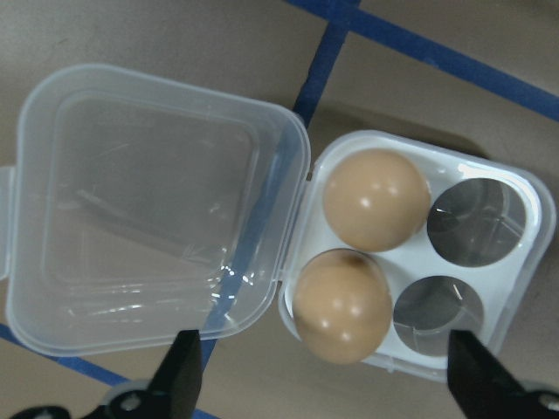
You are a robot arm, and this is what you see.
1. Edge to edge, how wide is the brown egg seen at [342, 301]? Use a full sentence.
In reality, the brown egg seen at [342, 301] is 0.039m wide.
